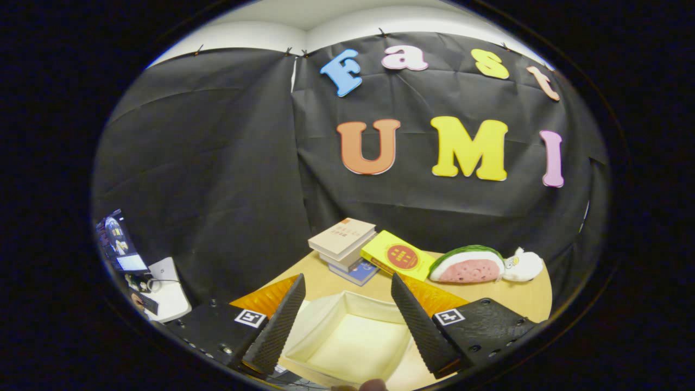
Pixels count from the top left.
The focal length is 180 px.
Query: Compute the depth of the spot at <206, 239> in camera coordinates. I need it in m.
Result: 0.601 m from the camera.
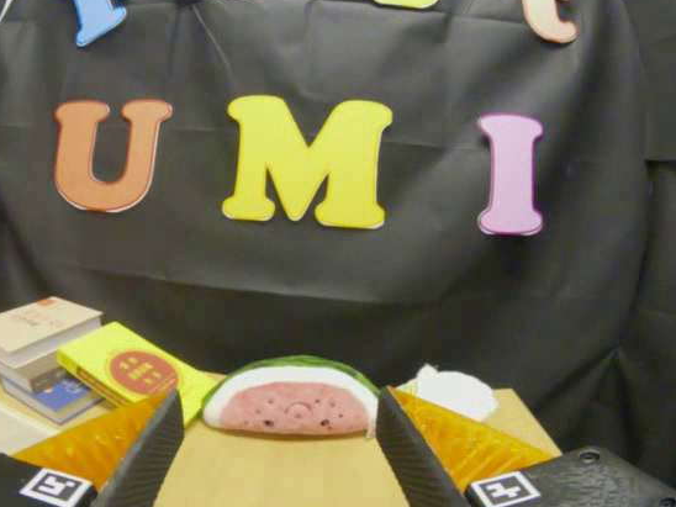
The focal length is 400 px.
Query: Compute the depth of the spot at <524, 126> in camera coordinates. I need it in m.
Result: 0.810 m from the camera.
